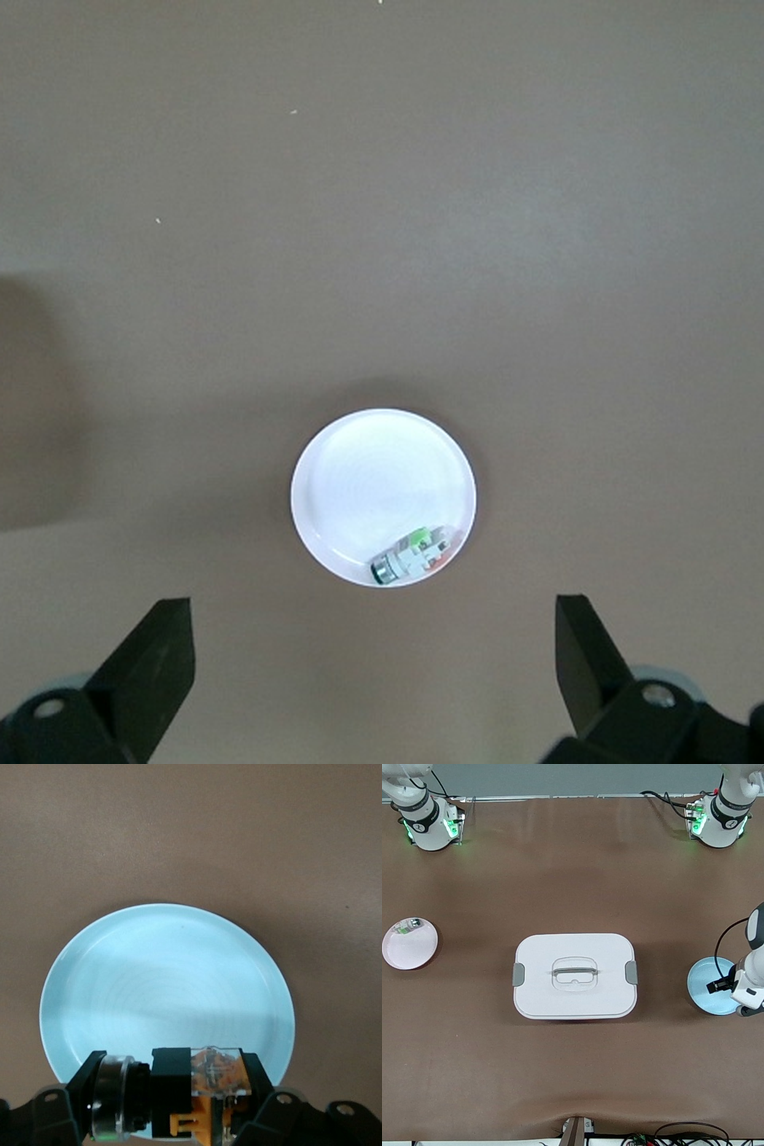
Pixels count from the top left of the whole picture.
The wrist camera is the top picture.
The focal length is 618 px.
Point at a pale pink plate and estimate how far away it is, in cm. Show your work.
Position in the image: (369, 486)
Edge pixels: (295, 525), (466, 462)
Size in pixels = sqrt((466 - 295)^2 + (525 - 462)^2) = 182 px
Actual size ≈ 18.3 cm
Distance from the camera = focal length * actual size / size in pixels = 618 * 18.3 / 182 = 62.1 cm
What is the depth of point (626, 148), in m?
0.580
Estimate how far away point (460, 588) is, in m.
0.642
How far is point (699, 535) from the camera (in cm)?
63.2
